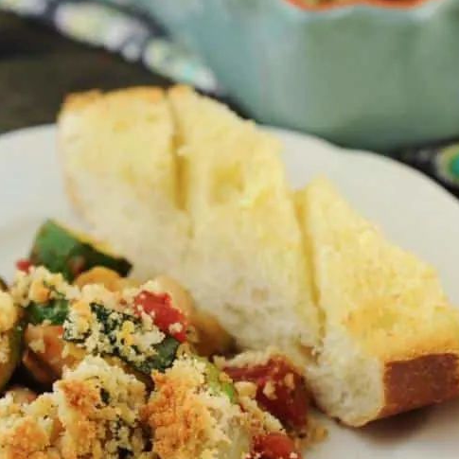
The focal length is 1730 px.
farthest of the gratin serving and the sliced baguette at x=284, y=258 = the sliced baguette
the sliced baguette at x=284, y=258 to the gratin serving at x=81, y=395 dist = 0.094 m
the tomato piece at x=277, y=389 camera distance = 0.487 m
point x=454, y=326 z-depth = 0.483 m
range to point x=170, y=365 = 0.464 m
